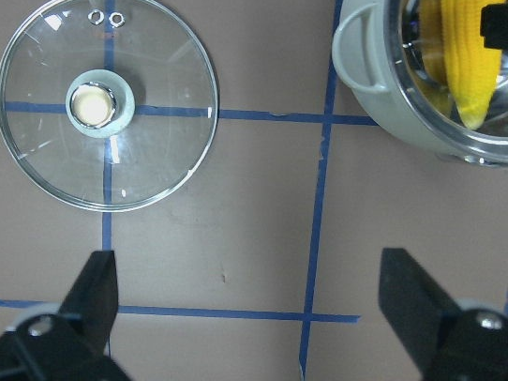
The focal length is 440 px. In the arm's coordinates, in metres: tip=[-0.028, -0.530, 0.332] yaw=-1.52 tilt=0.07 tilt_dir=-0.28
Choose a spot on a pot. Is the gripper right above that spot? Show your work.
Pot: at (378, 57)
Where the gripper would land: (226, 147)
Error right in the picture ~ 0.118 m
Error up in the picture ~ 0.086 m
Picture right, in the arm's axes = (cos(yaw), sin(yaw)) = (cos(-1.52), sin(-1.52)) = (0.051, -0.999)
Picture up, in the arm's axes = (-sin(yaw), cos(yaw)) = (0.999, 0.051)
Move = error right * picture right + error up * picture up = 0.118 * (0.051, -0.999) + 0.086 * (0.999, 0.051) = (0.092, -0.113) m
Goal = tip + move = (-0.028, -0.530) + (0.092, -0.113) = (0.064, -0.643) m
Length of the move = sqrt(0.092**2 + (-0.113)**2) = 0.146 m
Lined up (within 0.02 m)? 0.146 >= 0.02, so no
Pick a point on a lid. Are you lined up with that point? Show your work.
Lid: at (107, 99)
Where the gripper would land: (226, 147)
Error right in the picture ~ -0.113 m
Error up in the picture ~ 0.056 m
Picture right, in the arm's axes = (cos(yaw), sin(yaw)) = (cos(-1.52), sin(-1.52)) = (0.051, -0.999)
Picture up, in the arm's axes = (-sin(yaw), cos(yaw)) = (0.999, 0.051)
Move = error right * picture right + error up * picture up = -0.113 * (0.051, -0.999) + 0.056 * (0.999, 0.051) = (0.050, 0.116) m
Goal = tip + move = (-0.028, -0.530) + (0.050, 0.116) = (0.022, -0.414) m
Length of the move = sqrt(0.050**2 + 0.116**2) = 0.126 m
Lined up (within 0.02 m)? 0.126 >= 0.02, so no
